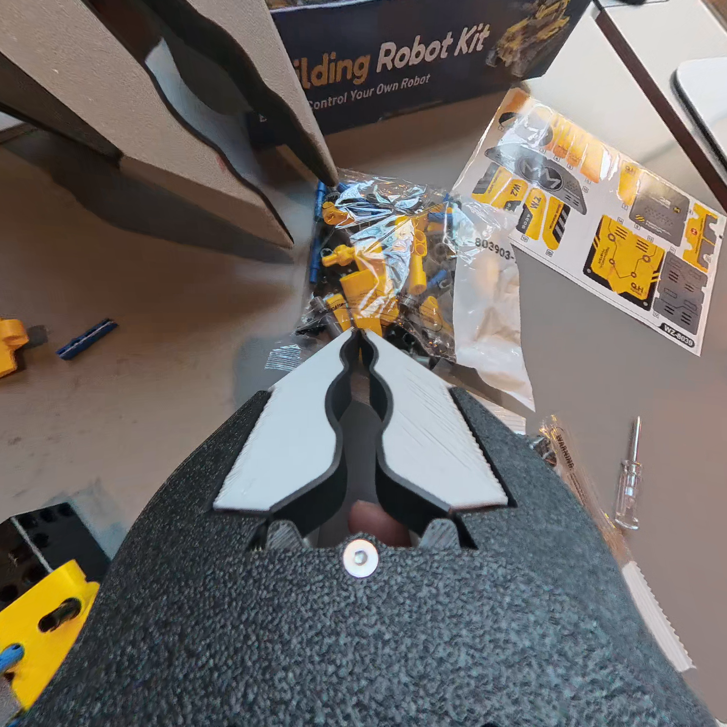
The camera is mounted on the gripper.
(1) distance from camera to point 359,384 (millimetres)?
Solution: 153mm
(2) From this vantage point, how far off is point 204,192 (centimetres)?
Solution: 10.9cm
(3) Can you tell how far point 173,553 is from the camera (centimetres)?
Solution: 5.6cm
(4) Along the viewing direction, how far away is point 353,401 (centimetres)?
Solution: 15.2cm
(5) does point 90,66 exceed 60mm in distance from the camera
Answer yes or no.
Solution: yes
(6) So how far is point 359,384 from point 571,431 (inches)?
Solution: 4.8in
